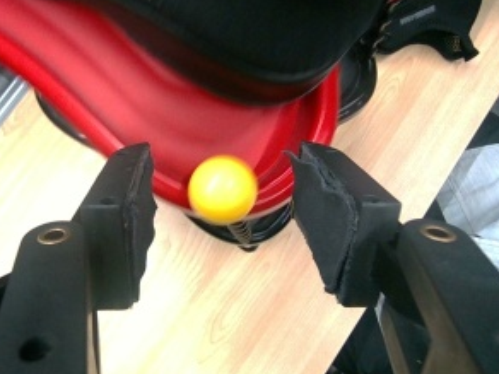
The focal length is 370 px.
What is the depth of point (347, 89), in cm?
41.4
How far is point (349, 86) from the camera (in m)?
0.414
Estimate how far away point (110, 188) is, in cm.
8.4
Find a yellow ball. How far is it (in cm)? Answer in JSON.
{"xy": [223, 188], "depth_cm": 15.9}
